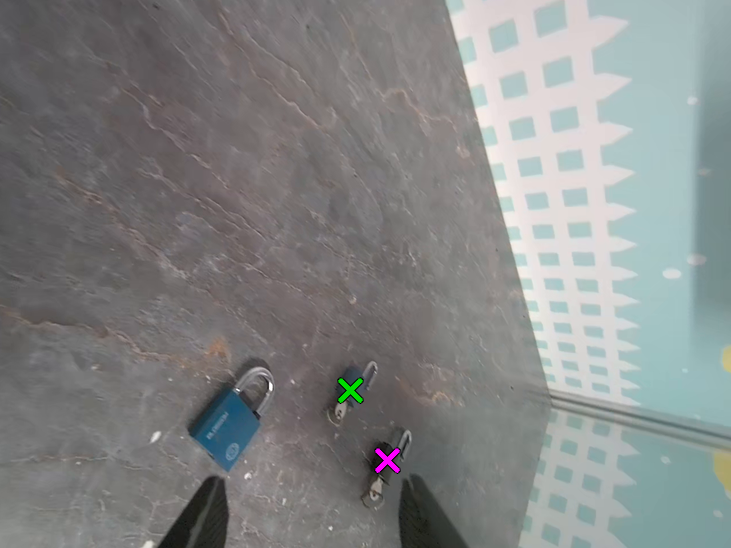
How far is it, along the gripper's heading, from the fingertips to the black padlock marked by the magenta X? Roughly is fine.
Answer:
20 centimeters
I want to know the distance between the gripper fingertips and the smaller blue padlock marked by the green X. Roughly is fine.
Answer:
25 centimeters
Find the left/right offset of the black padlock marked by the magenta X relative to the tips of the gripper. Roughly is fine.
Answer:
right by 8 centimeters
